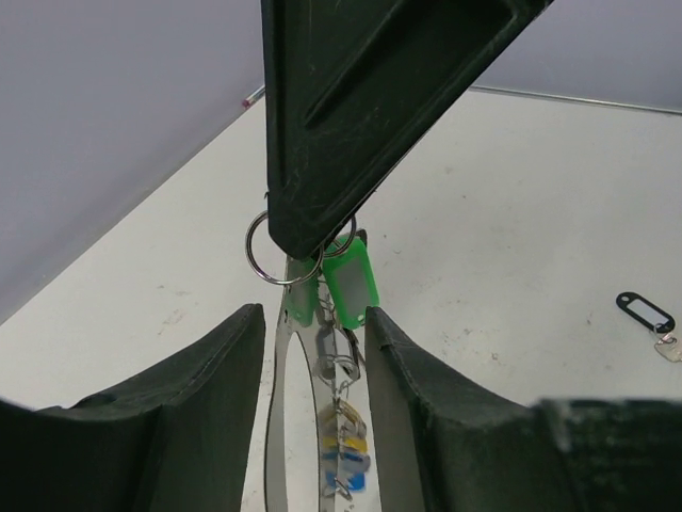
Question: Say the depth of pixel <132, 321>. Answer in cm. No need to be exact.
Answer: 51 centimeters

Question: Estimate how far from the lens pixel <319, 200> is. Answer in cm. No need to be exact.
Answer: 12 centimeters

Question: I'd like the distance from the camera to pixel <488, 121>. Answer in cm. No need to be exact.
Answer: 64 centimeters

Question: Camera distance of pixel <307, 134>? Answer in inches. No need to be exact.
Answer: 5 inches

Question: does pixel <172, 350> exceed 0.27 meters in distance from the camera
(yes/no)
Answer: Yes

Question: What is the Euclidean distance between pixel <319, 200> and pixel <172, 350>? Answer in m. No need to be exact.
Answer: 0.41 meters

